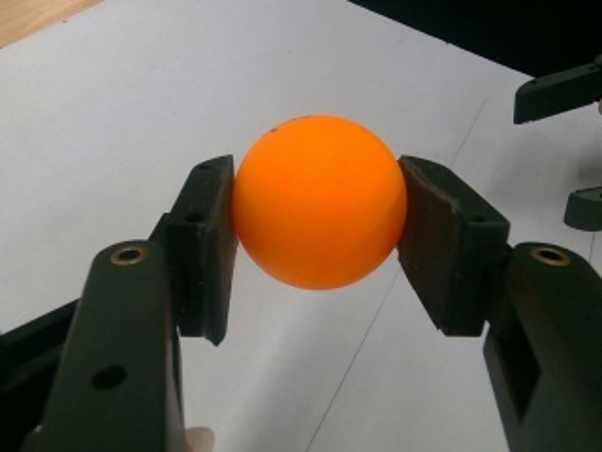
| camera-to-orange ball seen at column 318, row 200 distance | 8.9 cm |
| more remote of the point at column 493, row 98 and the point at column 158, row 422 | The point at column 493, row 98 |
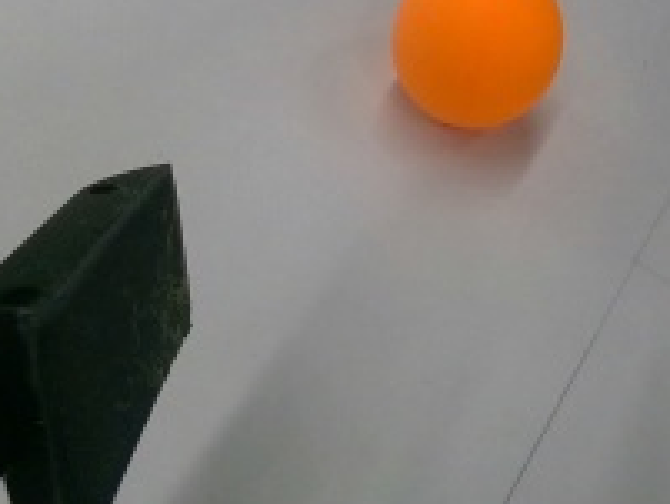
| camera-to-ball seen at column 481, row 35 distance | 15.3 cm |
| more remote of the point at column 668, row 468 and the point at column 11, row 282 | The point at column 668, row 468 |
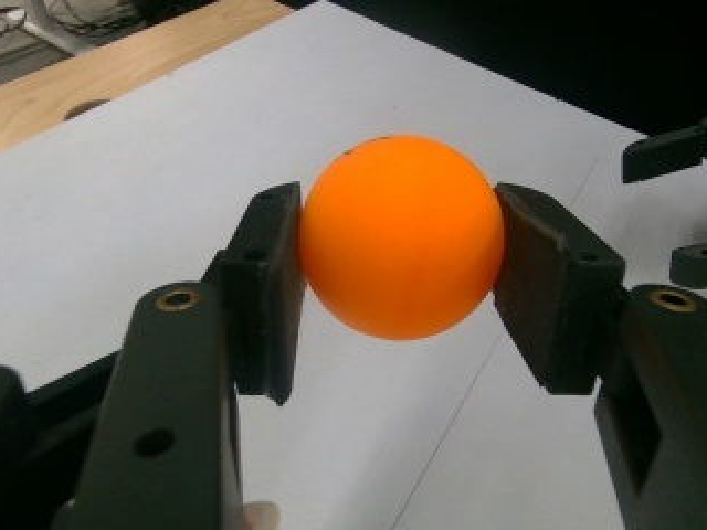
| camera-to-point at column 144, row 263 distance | 24.6 cm |
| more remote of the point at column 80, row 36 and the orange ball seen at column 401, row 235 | The point at column 80, row 36 |
